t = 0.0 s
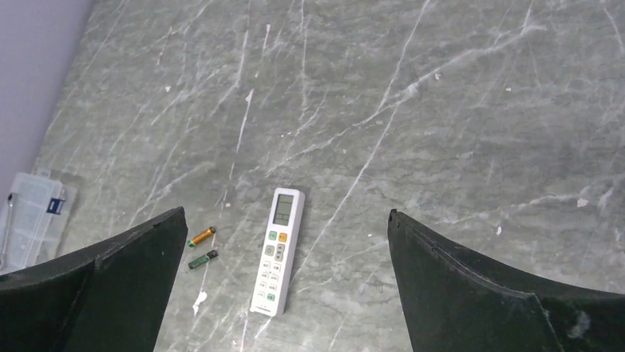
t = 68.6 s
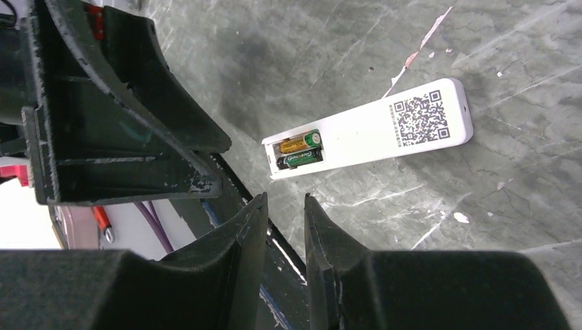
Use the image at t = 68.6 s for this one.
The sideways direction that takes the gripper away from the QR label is left.
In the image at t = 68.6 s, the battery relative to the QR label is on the left.
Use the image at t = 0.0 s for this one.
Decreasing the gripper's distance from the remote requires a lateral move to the left.
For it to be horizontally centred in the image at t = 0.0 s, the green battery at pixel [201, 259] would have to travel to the right.
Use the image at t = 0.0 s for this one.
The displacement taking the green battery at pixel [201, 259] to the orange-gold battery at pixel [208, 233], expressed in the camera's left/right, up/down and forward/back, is 0.008m to the right, 0.035m up and 0.006m forward.
